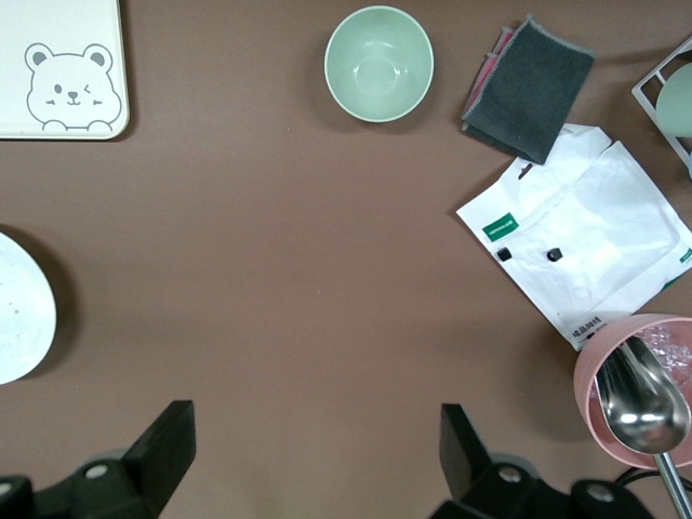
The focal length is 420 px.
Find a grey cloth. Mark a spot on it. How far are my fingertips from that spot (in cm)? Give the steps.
Where the fingertips would meet: at (321, 413), depth ≈ 16.4 cm
Grey cloth: at (522, 105), depth ≈ 49.6 cm
Ahead = object depth − fingertip depth = 49.6 − 16.4 = 33.2 cm
Right of the fingertips ≈ 21.8 cm
Down from the fingertips ≈ -24.6 cm
Distance = √(ahead² + right² + down²) = √(33.2² + 21.8² + (-24.6)²) = 46.7 cm
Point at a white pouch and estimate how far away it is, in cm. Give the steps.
Position in the image: (595, 240)
Edge pixels: (517, 283), (647, 177)
Apparent size = √((647 − 517)² + (283 − 177)²) = 168 px
Actual size ≈ 20.7 cm
Distance = focal length × actual size ÷ apparent size = 420 × 20.7 ÷ 168 = 51.8 cm
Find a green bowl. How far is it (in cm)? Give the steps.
Position in the image: (378, 56)
Edge pixels: (324, 63), (433, 63)
Apparent size = 433 − 324 = 109 px
Actual size ≈ 12.0 cm
Distance = focal length × actual size ÷ apparent size = 420 × 12.0 ÷ 109 = 46.2 cm
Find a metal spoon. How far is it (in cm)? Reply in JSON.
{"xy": [644, 406], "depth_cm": 51.4}
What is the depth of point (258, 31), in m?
0.497
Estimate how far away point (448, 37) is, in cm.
49.8
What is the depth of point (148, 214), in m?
0.541
